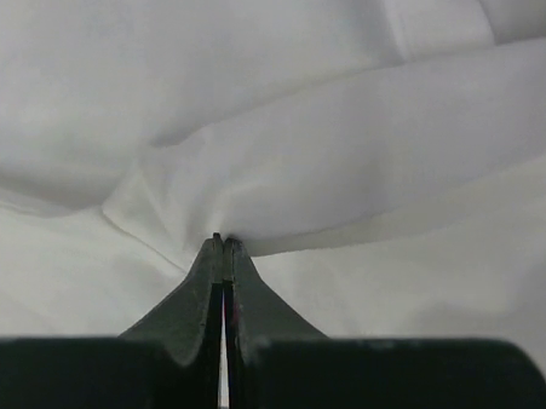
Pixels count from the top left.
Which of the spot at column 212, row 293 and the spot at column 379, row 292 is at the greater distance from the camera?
the spot at column 379, row 292
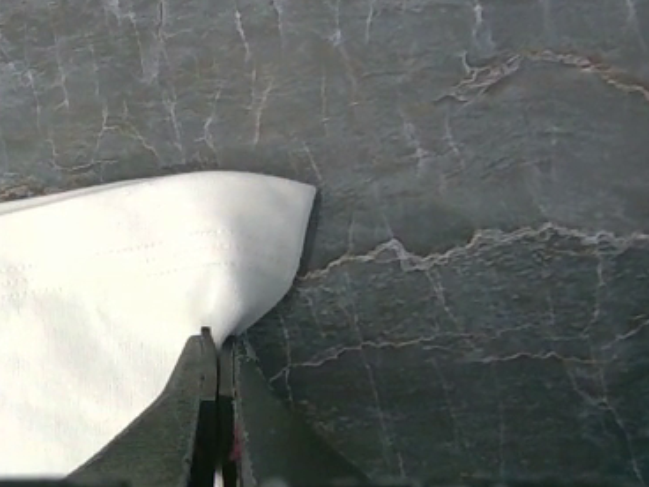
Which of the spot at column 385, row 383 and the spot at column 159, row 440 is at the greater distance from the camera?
the spot at column 385, row 383
